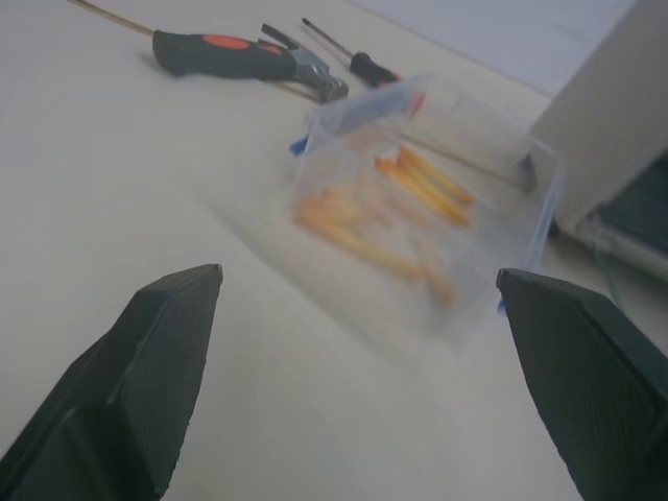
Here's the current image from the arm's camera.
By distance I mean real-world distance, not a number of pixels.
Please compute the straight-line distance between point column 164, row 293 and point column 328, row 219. around 0.156 meters
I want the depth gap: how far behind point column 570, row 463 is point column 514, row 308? around 0.023 meters
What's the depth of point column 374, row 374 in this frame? around 0.171 meters
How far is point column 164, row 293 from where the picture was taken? around 0.073 meters
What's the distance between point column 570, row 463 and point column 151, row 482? around 0.071 meters
